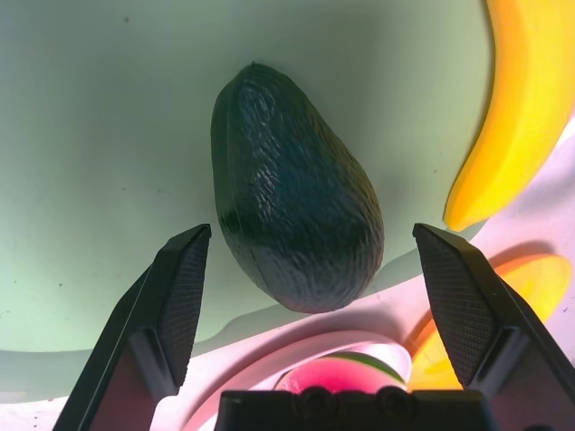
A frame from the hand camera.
Is the spot at (348, 69) or the avocado at pixel (288, 179) the nearer one? Answer in a sentence.
=> Checking the spot at (348, 69) against the avocado at pixel (288, 179), the one with less depth is the avocado at pixel (288, 179).
What is the range offset of the spot at (439, 95) behind the spot at (26, 29)? Answer in a sentence.
=> Seen from the camera, the spot at (439, 95) lies further off than the spot at (26, 29) by about 7.0 centimetres.
In this picture, how far from the camera is the spot at (486, 134)? Answer in a sentence.
=> In this image, the depth of the spot at (486, 134) is roughly 18.4 centimetres.
Could you check which is nearer to the camera, the spot at (426, 43) or the spot at (362, 243)? Answer in a sentence.
=> In this photo, of the spot at (426, 43) and the spot at (362, 243), the one closer to the camera is the spot at (362, 243).
